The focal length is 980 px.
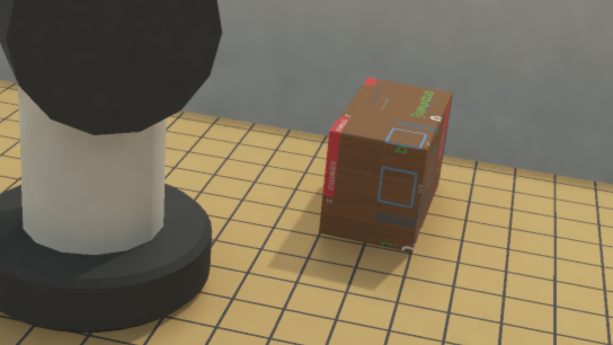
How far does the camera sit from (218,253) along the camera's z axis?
0.637 m

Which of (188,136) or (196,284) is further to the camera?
(188,136)

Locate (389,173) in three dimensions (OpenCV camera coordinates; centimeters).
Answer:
(5.4, 0.0, 64.1)

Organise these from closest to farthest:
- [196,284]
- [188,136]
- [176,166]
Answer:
1. [196,284]
2. [176,166]
3. [188,136]

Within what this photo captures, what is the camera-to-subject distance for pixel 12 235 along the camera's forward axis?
567 mm

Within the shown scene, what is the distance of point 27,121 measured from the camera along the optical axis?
53.5 centimetres

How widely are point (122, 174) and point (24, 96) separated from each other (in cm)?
6.7

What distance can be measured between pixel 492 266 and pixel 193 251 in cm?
20.8

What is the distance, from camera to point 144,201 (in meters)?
0.560

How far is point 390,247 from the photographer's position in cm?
66.2

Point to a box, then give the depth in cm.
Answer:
(384,164), 63.9 cm

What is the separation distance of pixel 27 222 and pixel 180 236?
8.8cm

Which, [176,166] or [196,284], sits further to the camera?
[176,166]

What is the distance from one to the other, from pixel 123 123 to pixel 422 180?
21.5cm

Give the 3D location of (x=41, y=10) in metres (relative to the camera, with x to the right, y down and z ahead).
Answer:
(-0.127, -0.077, 0.466)

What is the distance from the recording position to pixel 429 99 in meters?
0.710

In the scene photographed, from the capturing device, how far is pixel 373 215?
656 mm

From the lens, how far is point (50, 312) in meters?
0.536
